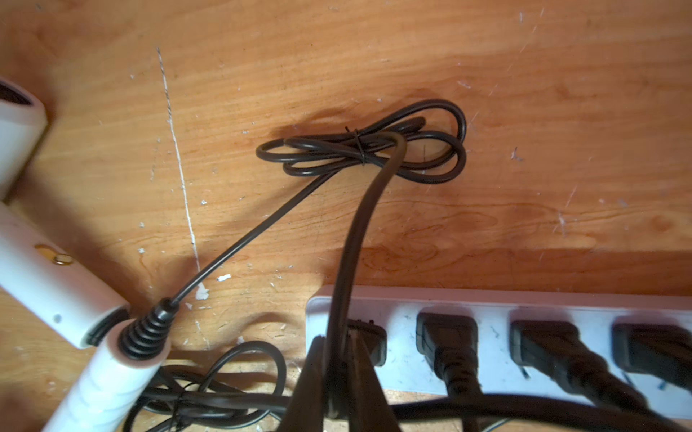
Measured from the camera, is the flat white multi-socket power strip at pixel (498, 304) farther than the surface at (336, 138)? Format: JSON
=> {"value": false}
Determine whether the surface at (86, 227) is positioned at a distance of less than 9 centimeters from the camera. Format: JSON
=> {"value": false}
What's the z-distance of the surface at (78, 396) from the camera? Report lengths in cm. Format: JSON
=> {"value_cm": 13.4}
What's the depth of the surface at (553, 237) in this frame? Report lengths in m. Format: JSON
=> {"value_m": 0.137}
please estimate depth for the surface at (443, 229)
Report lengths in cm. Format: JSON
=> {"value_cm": 14.7}
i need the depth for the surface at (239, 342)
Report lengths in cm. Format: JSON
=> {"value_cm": 16.9}
